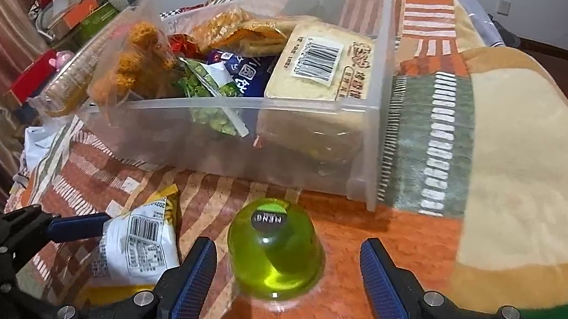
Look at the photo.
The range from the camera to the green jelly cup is 12cm.
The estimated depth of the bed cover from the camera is 12cm.
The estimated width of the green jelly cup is 4cm.
